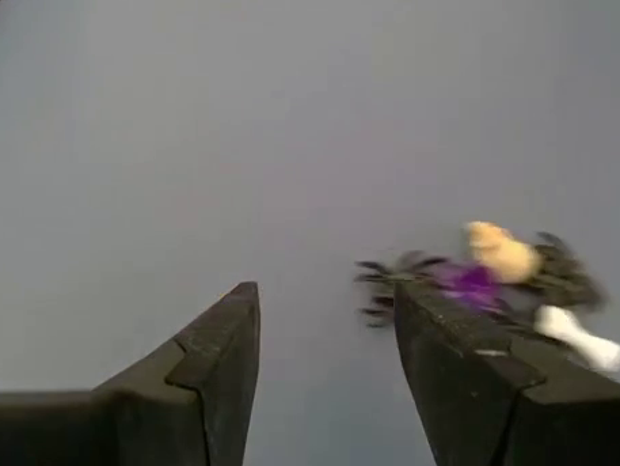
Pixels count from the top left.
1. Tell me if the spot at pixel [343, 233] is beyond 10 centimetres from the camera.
yes
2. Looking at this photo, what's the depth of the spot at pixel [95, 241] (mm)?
160 millimetres
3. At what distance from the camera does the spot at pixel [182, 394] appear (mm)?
56 millimetres
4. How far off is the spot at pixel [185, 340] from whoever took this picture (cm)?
7 centimetres
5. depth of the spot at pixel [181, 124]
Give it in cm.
18 centimetres
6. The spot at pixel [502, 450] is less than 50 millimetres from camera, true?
no
